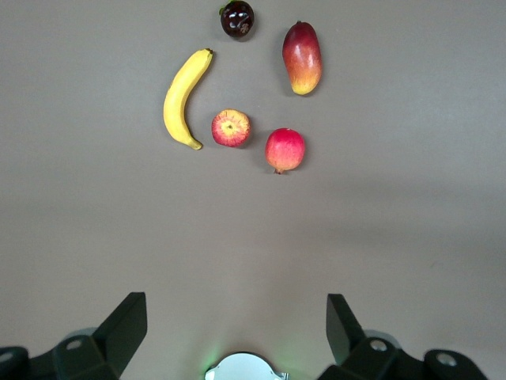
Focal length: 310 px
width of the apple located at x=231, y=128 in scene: 7.2 centimetres
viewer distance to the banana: 57.6 centimetres
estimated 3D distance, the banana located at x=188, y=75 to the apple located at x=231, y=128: 13.3 centimetres
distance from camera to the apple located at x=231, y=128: 56.1 centimetres
